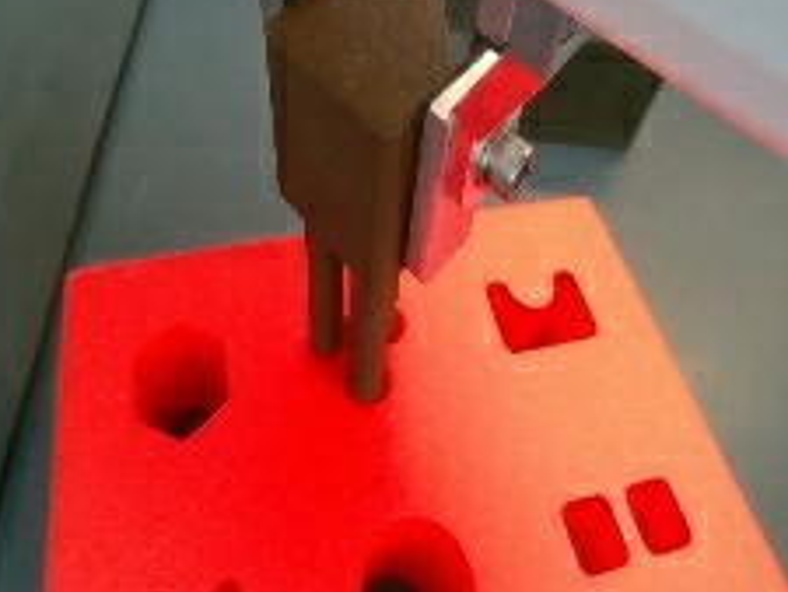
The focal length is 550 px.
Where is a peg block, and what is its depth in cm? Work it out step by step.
Location: (232, 506)
Edges: (57, 467), (726, 467)
Size in the image = 726 - 57 = 669 px
Physical size: about 23.0 cm
Depth = focal length * physical size / size in the image = 550 * 23.0 / 669 = 18.9 cm
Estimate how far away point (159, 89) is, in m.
0.340
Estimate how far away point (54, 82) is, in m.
0.288
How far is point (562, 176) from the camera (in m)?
0.335
